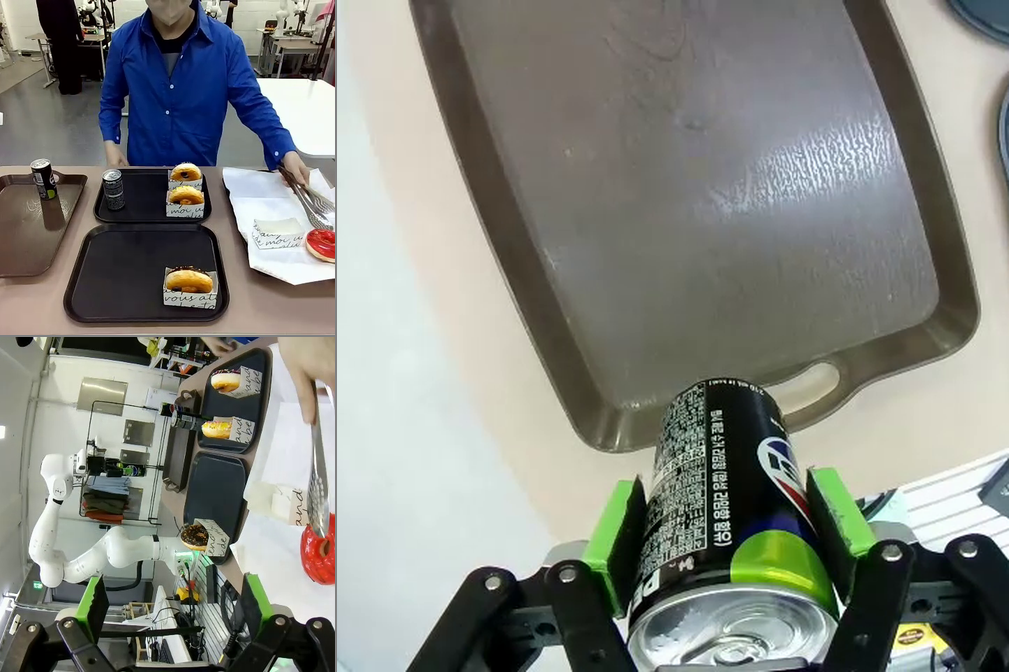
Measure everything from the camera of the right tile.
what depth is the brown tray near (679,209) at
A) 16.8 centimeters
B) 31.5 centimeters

B)

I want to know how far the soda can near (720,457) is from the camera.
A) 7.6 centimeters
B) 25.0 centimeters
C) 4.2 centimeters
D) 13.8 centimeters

D)

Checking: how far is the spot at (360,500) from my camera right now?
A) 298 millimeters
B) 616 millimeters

B)

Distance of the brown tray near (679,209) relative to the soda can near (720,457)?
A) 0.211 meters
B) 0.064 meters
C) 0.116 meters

A)

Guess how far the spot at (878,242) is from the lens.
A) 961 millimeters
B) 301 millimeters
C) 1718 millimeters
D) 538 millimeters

B)

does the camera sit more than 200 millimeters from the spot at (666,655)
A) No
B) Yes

A)

